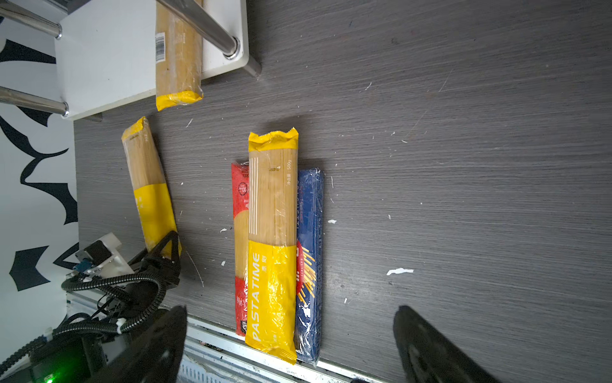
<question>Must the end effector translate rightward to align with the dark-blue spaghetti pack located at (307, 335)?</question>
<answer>yes</answer>
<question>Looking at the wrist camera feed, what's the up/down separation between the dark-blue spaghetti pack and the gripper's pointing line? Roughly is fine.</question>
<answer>down: 24cm</answer>
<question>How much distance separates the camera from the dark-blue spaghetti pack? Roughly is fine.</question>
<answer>about 32cm</answer>
